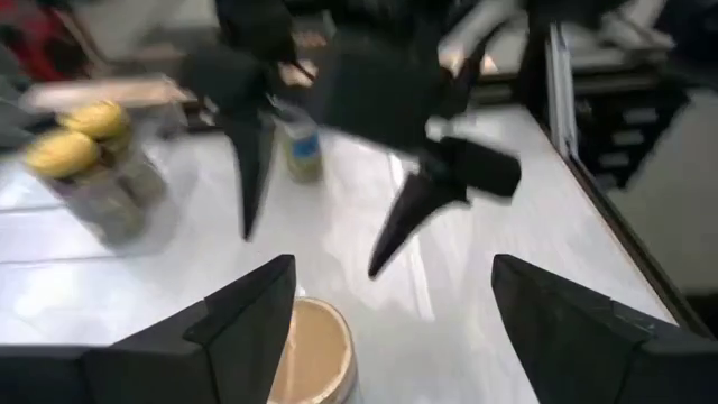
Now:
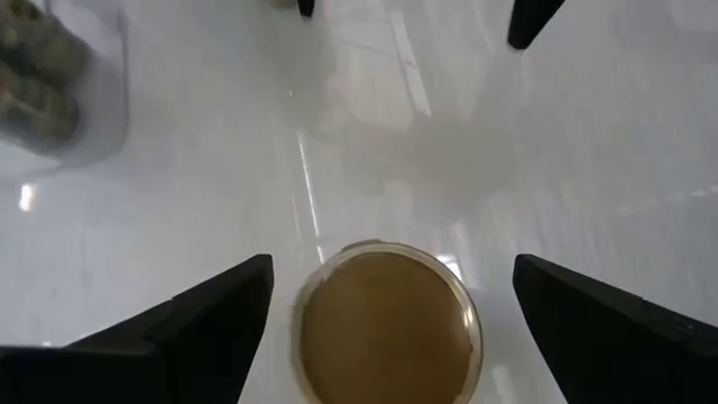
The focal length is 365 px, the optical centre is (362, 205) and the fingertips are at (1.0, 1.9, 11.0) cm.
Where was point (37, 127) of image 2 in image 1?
[119, 226]
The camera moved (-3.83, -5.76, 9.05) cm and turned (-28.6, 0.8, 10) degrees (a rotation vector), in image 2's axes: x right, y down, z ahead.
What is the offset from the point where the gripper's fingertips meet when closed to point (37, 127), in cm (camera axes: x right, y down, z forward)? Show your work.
Match in image 1: (119, 226)
Lens distortion: small
With the camera's turn undone = (119, 226) rotated by (28.6, -0.8, -10) degrees = (85, 82)
Shift in x = 85 - 37 = 48 px
Pixels from centre = 85 - 362 = -277 px
Depth = (focal length * move right - pixels from centre * move ahead) / shift = (365 * (-3.83) - (-277) * 9.05) / 48 = (-1397.95 - (-2506.85)) / 48 = 1108.9 / 48 = 23.1 cm
Right of the camera: about -20.9 cm
Down from the camera: about -5.0 cm
Offset = (right, down, depth) - fingertips = (-20.9, -5.0, 23.1) - (1.0, 1.9, 11.0) = (-21.9, -6.9, 12.1) cm
If I closed now, would that point be between the fingertips? no
